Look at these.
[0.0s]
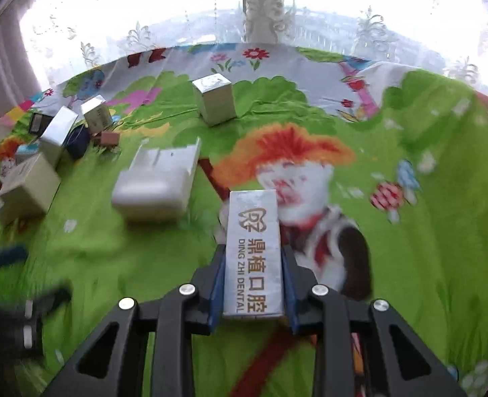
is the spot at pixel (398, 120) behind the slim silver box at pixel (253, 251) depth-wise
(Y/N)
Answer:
Y
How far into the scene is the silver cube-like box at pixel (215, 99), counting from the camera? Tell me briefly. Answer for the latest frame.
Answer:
194 millimeters, roughly.
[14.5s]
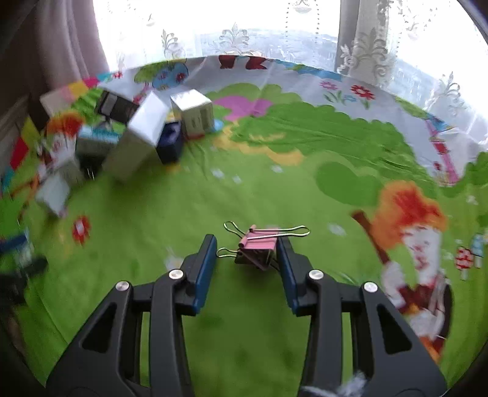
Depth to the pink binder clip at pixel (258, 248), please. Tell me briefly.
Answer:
100 millimeters, roughly.
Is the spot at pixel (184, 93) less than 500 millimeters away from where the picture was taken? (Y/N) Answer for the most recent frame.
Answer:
Y
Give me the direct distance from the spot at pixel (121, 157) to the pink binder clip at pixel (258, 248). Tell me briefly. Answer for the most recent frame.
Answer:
Straight line: 154 millimeters.
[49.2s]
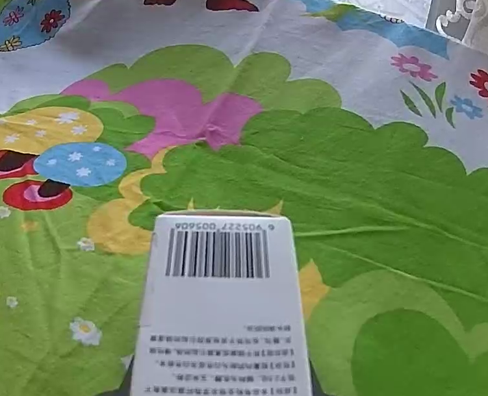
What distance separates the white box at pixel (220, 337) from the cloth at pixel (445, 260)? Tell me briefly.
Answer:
About 115 millimeters.
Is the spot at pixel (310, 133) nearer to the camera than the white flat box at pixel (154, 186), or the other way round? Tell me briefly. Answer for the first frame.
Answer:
The white flat box at pixel (154, 186).
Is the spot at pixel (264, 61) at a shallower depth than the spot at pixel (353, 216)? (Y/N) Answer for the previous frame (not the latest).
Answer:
N
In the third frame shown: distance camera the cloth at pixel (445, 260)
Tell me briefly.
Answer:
Looks like 156 millimeters.
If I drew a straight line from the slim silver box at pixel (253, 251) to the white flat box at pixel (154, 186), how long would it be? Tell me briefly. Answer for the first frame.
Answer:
approx 82 millimeters
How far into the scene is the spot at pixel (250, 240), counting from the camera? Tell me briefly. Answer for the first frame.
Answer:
Depth: 112 millimeters.
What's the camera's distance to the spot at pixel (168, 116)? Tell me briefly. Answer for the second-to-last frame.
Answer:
It's 276 millimeters away.
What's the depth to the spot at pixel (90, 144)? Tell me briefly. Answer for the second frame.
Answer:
The spot at pixel (90, 144) sits about 172 millimeters away.
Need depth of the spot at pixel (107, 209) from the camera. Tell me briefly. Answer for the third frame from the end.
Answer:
It's roughly 158 millimeters from the lens.
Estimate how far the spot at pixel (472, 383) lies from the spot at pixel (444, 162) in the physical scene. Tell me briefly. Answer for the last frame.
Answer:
About 117 millimeters apart.
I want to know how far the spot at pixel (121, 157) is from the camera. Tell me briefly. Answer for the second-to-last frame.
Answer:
Around 153 millimeters.
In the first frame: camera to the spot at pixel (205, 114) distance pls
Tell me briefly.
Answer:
Its depth is about 206 millimeters.
